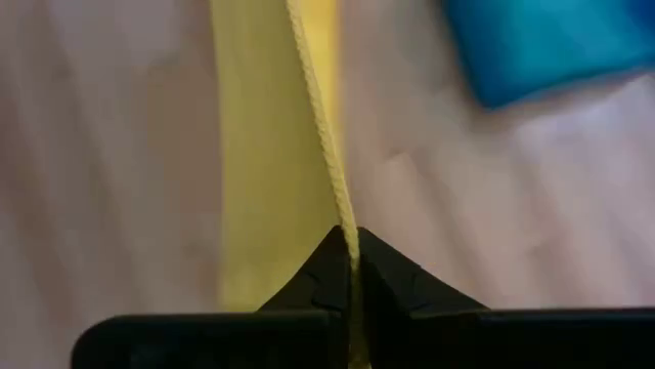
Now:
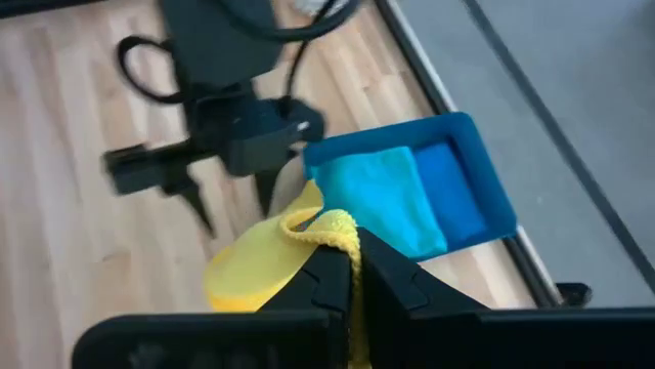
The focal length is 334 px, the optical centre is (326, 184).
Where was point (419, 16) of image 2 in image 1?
out of view
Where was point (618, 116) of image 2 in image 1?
out of view
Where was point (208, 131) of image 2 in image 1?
out of view
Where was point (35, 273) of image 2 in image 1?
[48, 76]
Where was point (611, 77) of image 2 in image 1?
out of view
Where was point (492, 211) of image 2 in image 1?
out of view
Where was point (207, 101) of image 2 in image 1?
out of view
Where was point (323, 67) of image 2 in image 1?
out of view
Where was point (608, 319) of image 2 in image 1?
on the gripper
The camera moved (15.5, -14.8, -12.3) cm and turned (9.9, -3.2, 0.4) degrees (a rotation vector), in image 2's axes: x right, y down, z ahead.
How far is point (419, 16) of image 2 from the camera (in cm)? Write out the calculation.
Same point in image 1: out of view, so can't triangulate
Depth ~ 175.2 cm
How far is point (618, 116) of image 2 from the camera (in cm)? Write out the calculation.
Same point in image 1: out of view, so can't triangulate
Depth ~ 167.6 cm
